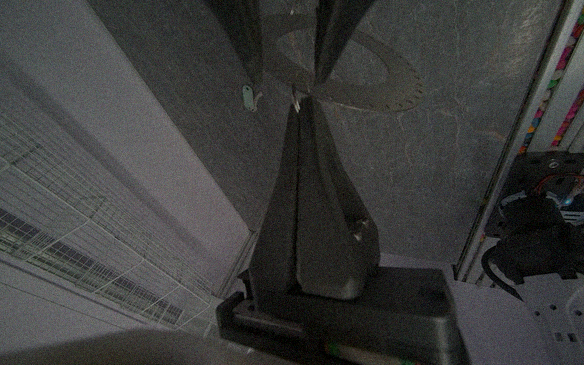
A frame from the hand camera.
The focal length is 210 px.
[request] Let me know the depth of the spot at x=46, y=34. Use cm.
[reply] 39.1 cm
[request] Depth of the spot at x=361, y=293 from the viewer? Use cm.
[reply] 6.5 cm
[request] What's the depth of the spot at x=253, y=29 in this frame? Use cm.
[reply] 7.6 cm
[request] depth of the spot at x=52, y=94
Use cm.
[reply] 40.1 cm
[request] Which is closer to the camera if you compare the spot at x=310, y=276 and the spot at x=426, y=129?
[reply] The spot at x=310, y=276
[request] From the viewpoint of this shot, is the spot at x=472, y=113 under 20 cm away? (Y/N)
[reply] N
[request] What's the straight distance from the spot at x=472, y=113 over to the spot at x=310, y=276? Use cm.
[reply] 37.7 cm
